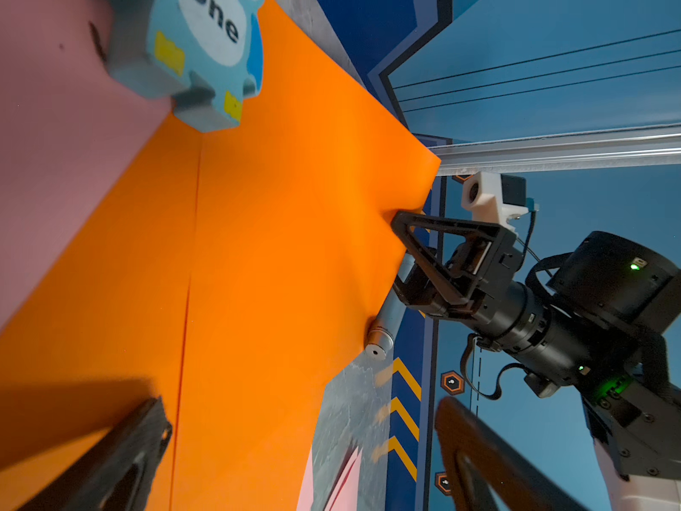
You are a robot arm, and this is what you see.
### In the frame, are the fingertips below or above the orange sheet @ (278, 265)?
Below.

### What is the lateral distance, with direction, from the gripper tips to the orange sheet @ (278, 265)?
Left: 1.3 centimetres.

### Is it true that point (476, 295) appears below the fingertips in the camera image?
No.

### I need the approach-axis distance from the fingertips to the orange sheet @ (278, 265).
7.1 centimetres.

